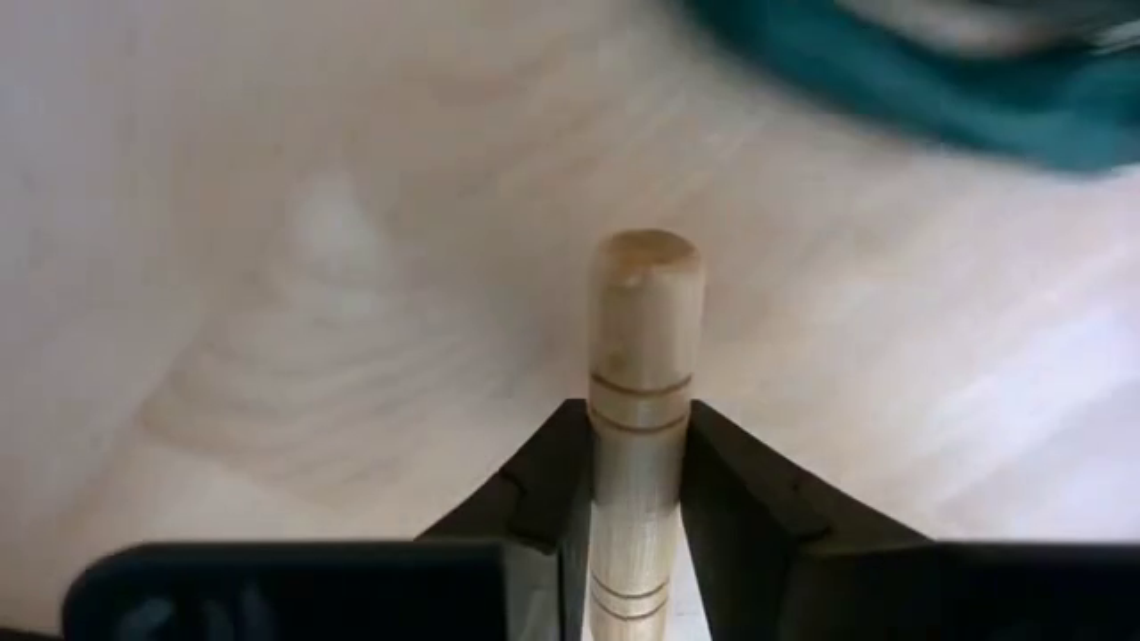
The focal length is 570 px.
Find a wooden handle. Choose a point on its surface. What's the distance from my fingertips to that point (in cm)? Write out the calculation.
Where the fingertips would meet: pixel (628, 421), depth ≈ 10.9 cm
Wooden handle: pixel (647, 276), depth ≈ 7.8 cm
Forward = object depth − fingertip depth = 7.8 − 10.9 = -3.1 cm
Right of the fingertips ≈ 0.0 cm
Down from the fingertips ≈ -2.5 cm
Distance = √(forward² + right² + down²) = √((-3.1)² + 0.0² + (-2.5)²) = 4.0 cm
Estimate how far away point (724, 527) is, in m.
0.076
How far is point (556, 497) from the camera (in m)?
0.067
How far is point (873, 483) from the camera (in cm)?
17.0
